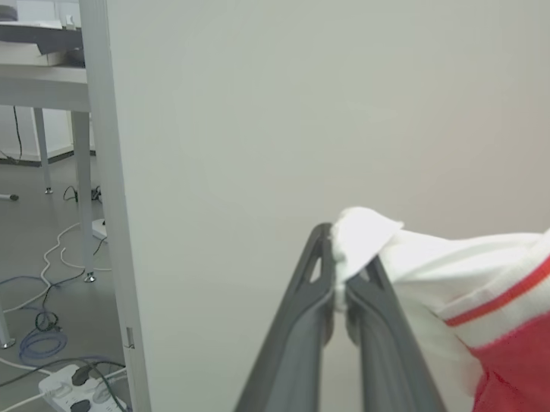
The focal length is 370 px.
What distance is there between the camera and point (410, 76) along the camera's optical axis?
0.315 metres

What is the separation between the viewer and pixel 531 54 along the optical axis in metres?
0.288

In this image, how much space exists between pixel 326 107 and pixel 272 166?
0.077m

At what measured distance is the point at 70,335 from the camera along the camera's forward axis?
114.7 centimetres

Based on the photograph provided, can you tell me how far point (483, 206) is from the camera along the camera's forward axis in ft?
1.105

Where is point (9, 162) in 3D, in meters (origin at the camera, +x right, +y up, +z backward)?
(-1.639, 0.271, -2.481)

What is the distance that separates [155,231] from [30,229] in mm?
1709

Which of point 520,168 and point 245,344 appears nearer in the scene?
point 520,168

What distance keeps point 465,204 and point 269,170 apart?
0.195 meters

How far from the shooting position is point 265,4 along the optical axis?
0.322 metres

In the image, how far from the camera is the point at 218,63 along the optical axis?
347mm

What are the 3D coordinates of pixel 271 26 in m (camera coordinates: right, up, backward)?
(-0.002, 0.158, -0.326)

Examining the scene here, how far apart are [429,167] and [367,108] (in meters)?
0.081

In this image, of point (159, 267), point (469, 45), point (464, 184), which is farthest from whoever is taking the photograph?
point (159, 267)

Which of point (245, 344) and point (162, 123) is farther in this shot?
point (245, 344)

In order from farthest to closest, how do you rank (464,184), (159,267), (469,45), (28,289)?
(28,289)
(159,267)
(464,184)
(469,45)

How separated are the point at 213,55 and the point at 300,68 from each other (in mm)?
80

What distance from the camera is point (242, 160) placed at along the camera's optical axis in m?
0.372

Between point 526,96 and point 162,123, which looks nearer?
point 526,96

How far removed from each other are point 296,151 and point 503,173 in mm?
198

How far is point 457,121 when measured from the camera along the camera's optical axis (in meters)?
0.318

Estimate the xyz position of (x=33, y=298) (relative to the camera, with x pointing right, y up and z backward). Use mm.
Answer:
(-797, -309, -1311)

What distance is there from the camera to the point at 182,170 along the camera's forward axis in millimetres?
390
